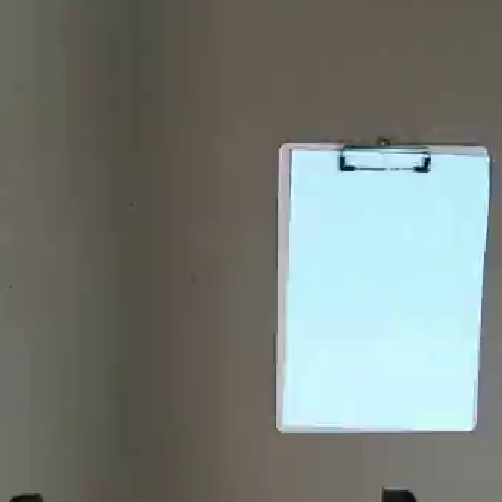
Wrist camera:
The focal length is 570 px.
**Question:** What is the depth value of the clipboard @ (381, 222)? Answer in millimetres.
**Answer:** 606 mm

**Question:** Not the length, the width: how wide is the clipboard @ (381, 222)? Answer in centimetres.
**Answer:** 22.0 cm

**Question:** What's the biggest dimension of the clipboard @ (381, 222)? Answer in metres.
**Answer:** 0.313 m

